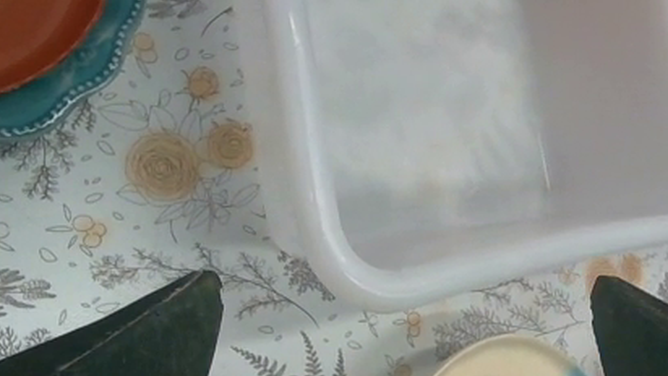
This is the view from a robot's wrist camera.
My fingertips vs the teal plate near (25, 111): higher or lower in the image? lower
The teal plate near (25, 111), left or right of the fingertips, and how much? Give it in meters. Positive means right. -0.179
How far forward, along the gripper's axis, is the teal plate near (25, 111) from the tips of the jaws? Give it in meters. 0.140
